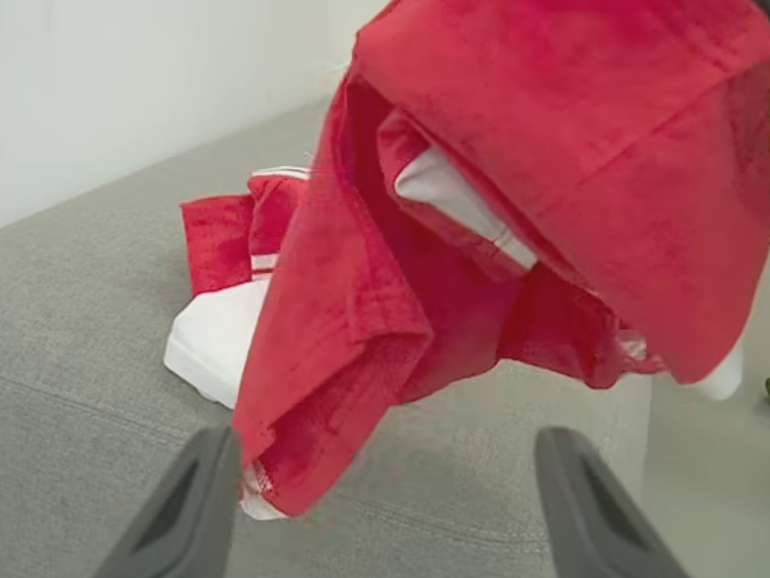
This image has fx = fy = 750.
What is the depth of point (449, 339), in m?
0.278
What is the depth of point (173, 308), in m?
0.482
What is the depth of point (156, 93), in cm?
79.4
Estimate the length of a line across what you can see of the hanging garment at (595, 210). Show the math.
Actual size ≈ 14.3 cm
Edge pixels: (319, 142), (767, 253)
Size in the image = √((767 - 319)² + (253 - 142)²) = 462 px
